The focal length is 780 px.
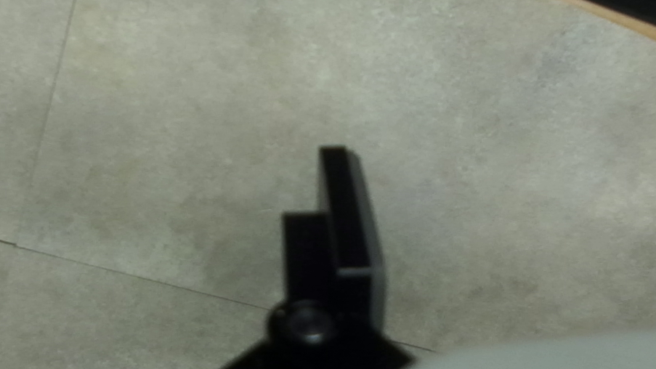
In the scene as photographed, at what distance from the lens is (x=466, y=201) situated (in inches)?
12.96

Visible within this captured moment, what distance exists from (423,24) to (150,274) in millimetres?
152

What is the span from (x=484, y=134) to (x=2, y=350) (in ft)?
0.742

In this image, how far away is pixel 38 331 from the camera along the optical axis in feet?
1.106

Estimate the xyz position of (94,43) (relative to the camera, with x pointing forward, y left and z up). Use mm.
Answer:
(282, 85, 52)

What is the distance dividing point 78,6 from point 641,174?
23.5 cm

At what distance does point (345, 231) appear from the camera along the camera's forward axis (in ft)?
0.392

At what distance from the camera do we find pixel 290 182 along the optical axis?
317 mm

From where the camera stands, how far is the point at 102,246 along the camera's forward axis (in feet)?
1.054

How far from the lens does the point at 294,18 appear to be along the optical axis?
0.286 metres

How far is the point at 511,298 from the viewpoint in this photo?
355mm

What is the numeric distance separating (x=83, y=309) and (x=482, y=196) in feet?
0.577

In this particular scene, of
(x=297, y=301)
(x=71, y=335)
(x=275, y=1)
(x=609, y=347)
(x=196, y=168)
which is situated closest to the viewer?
(x=609, y=347)

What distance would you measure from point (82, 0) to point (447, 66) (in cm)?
13.8

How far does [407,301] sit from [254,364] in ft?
0.814

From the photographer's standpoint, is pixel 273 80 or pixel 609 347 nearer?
pixel 609 347

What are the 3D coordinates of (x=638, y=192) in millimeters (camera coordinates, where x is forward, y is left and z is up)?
(336, -131, -3)

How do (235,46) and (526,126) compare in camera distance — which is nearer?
(235,46)

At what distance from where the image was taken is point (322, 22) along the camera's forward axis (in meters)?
0.288

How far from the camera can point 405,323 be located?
355 millimetres

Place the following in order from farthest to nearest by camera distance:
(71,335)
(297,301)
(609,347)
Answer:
(71,335)
(297,301)
(609,347)

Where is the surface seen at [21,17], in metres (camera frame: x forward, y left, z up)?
(0.275, 0.110, 0.060)
